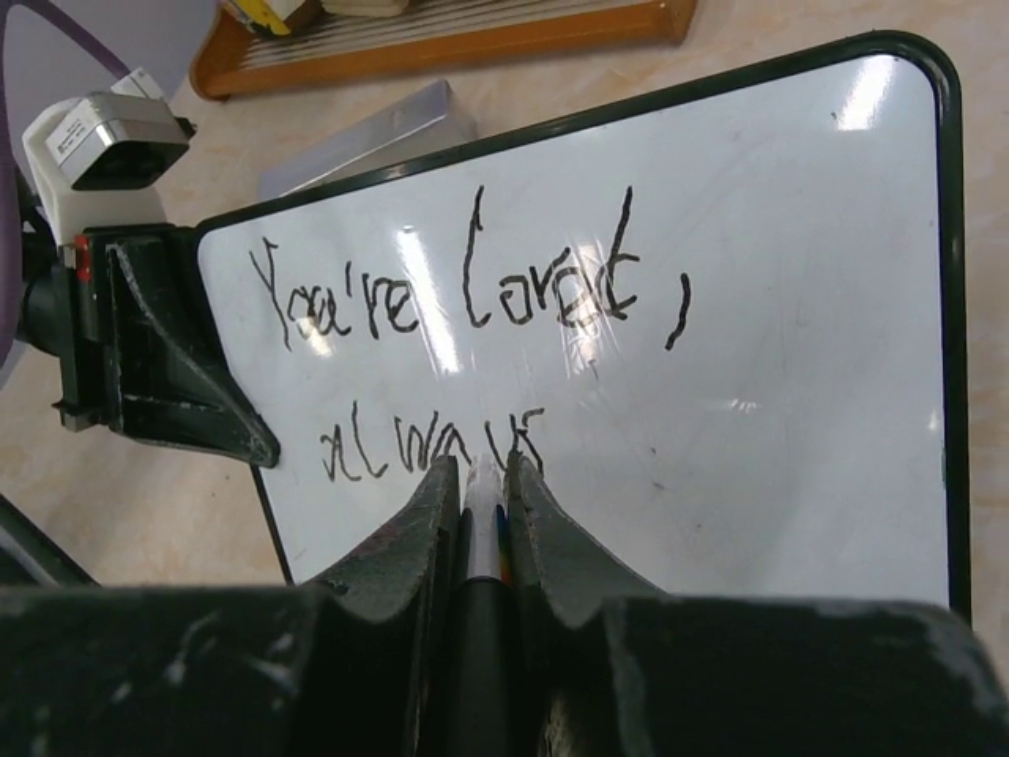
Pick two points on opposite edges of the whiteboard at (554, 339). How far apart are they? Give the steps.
Real span: about 28.7 cm
Edges: (225, 356), (942, 321)
Span in the image = sqrt((942 - 225)^2 + (356 - 321)^2) = 718 px
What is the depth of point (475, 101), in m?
0.454
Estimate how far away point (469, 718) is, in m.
0.070
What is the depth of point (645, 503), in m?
0.224
